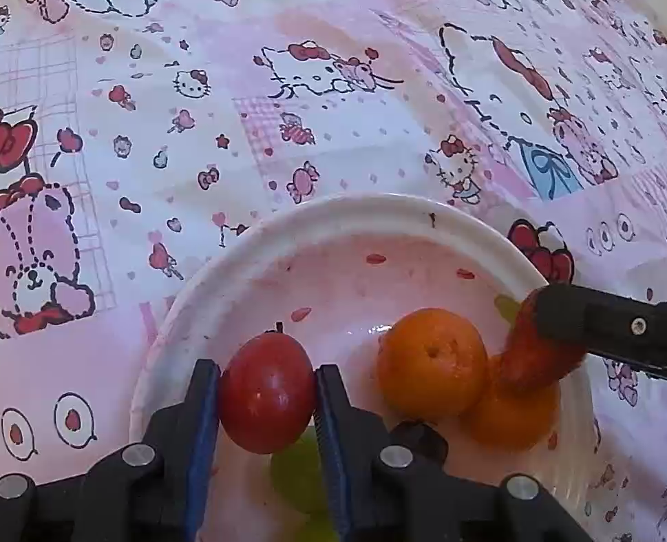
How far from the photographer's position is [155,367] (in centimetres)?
12.1

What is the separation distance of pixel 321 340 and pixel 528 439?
98mm

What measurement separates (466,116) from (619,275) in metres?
0.137

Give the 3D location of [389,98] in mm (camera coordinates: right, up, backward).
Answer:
(32, 91, -212)

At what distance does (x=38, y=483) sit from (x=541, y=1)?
0.534 metres

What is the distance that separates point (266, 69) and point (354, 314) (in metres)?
0.129

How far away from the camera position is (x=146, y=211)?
0.148 metres

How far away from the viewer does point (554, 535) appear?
56mm

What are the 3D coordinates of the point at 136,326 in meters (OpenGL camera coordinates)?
(-0.065, -0.019, -0.130)

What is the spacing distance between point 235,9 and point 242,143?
11.0 cm

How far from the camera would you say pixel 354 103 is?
20.3cm

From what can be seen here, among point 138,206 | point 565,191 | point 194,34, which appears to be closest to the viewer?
point 138,206

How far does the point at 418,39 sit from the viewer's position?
243 millimetres

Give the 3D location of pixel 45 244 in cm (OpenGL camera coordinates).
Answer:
(-10.1, 1.0, -12.5)

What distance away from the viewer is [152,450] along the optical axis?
73mm

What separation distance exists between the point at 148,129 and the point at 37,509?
5.97 inches

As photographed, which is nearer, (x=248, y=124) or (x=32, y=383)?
(x=32, y=383)

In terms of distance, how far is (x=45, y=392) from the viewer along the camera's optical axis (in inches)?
4.42

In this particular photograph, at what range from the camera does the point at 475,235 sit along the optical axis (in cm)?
18.5

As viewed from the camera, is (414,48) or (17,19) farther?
(414,48)

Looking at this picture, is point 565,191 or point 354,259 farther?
point 565,191

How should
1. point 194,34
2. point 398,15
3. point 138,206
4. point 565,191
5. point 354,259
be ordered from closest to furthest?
point 138,206, point 354,259, point 194,34, point 565,191, point 398,15

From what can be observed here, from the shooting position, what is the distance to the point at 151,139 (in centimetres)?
16.0
